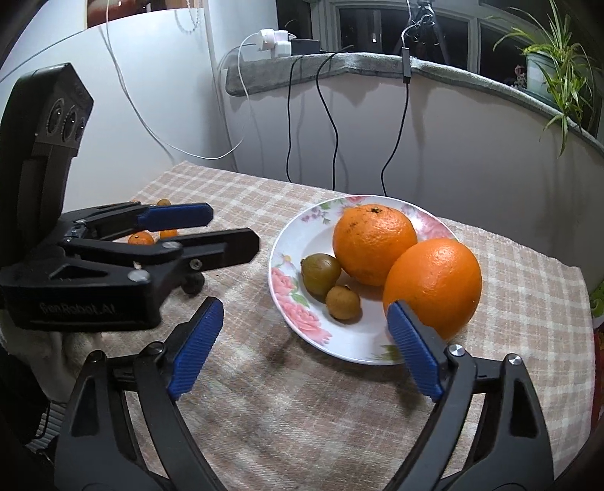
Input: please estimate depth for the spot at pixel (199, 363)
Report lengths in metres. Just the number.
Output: 0.073
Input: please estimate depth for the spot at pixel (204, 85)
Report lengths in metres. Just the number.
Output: 0.441
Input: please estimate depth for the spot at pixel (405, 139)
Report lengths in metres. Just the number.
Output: 0.375
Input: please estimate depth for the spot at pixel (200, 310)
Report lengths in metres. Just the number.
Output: 0.091
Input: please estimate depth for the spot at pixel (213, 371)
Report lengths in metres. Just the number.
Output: 0.148
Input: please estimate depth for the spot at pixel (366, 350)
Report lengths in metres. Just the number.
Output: 0.132
